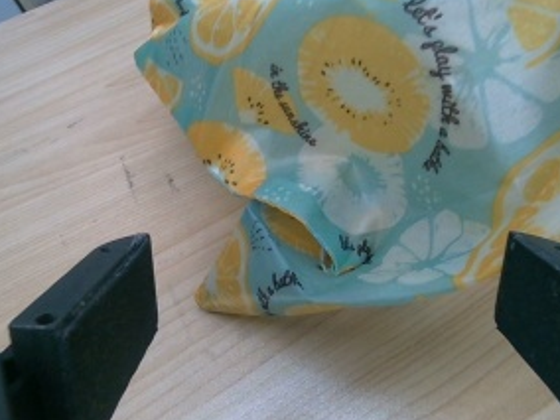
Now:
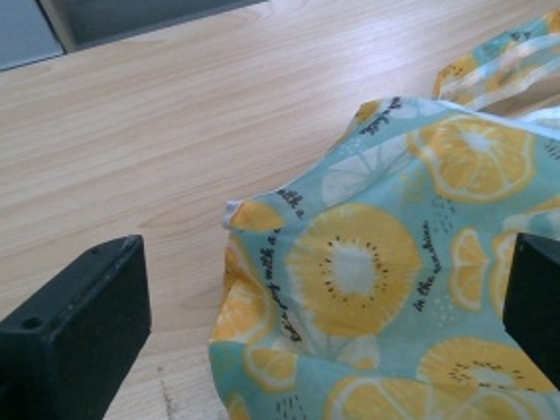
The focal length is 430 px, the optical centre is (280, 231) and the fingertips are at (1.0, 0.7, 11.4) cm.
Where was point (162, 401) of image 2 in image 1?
[123, 173]
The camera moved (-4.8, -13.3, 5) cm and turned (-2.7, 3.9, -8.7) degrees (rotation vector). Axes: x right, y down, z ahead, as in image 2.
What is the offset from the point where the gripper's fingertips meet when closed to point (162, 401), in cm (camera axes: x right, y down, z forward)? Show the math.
In image 1: (123, 173)
Lens distortion: small
With the camera's turn undone = (123, 173) rotated by (2.7, -3.9, 8.7) degrees = (100, 124)
Shift in y = 124 - 401 = -277 px
Pixels from centre = 124 - 231 = -107 px
Depth = (focal length * move down - pixels from centre * move ahead) / shift = (430 * (-13.3) - (-107) * 5) / (-277) = (-5719 - (-535)) / (-277) = -5184 / (-277) = 18.7 cm
Right of the camera = (x - centre x) * depth / focal length = (162 - 280) * 18.7 / 430 = -5.1 cm
Down from the camera = (y - centre y) * depth / focal length = (401 - 231) * 18.7 / 430 = 7.4 cm
From the fingertips = (right, down, depth) - fingertips = (-5.1, 7.4, 18.7) - (1.0, 0.7, 11.4) = (-6.1, 6.7, 7.3) cm
Would the fingertips close on that exact spot? no
